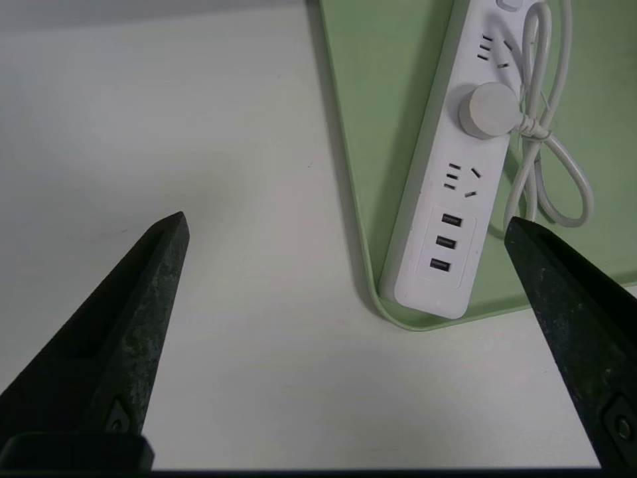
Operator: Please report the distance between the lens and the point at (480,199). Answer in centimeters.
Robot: About 26.4 cm
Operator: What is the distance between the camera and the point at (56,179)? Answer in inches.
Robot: About 10.1 in
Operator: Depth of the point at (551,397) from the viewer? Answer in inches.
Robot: About 11.8 in
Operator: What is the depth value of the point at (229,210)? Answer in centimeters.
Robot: About 27.1 cm
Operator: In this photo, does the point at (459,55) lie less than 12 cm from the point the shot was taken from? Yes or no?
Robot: No
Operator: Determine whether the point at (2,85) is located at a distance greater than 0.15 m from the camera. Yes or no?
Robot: Yes
